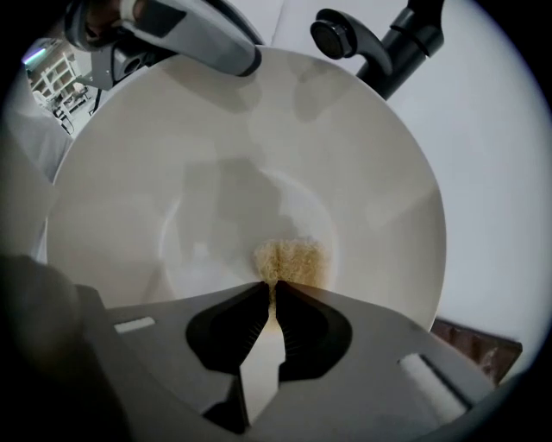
Prompt: How far is the yellowish scrub sponge @ (291,262) from where the picture was taken? A rough figure will do.
Response: 119 mm

Prompt: I want to know how far the surface at (381,217) is from the camera. A rough figure will do.
Response: 103 mm

Prompt: whats closer to the camera the surface at (179,163) or the surface at (353,113)
Response: The surface at (353,113)

Prompt: If I drew a straight line from the surface at (259,208) to the yellowish scrub sponge @ (291,262), how long would it be? A rough figure will do.
Response: 59 mm

Prompt: Give me the range from the camera to the surface at (389,262). A rough figure will do.
Response: 104 mm

Prompt: I want to know how far the surface at (327,138) is from the camera. A rough figure will do.
Response: 97 mm

Prompt: does the surface at (256,108) sit further than 140 mm away from the lens
True or false?
Response: False

Prompt: Estimate the camera's range to the surface at (259,208). A rough figure will do.
Response: 111 mm

